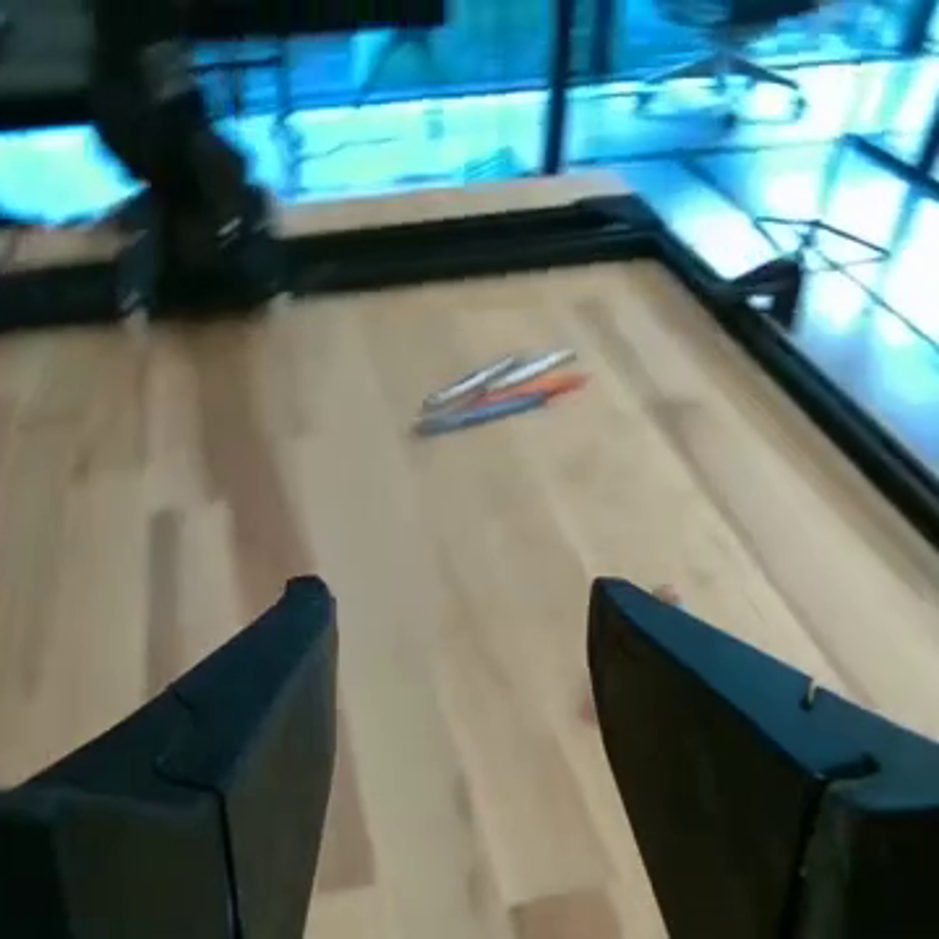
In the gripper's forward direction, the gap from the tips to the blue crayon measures 41.1cm.
